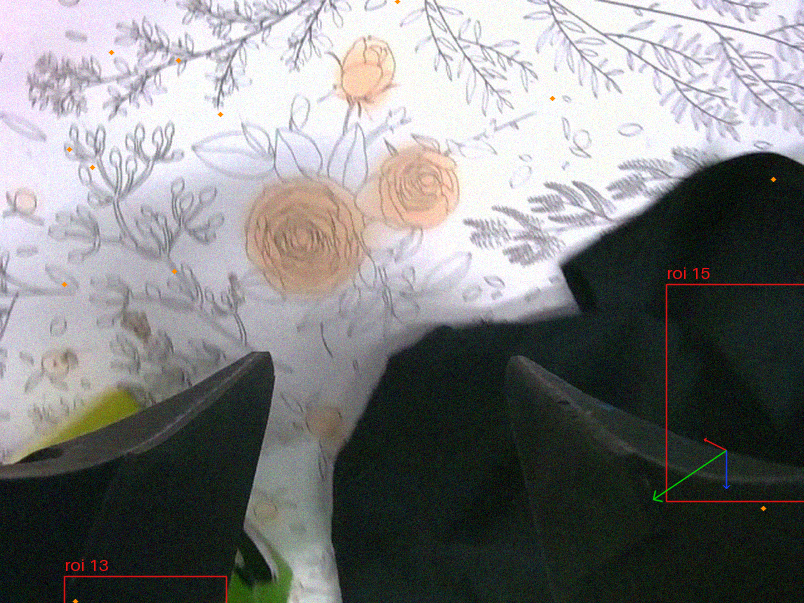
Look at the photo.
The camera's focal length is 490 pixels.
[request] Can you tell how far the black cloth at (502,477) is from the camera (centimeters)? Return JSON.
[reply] {"value_cm": 16.7}
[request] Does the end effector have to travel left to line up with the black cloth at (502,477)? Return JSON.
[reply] {"value": false}
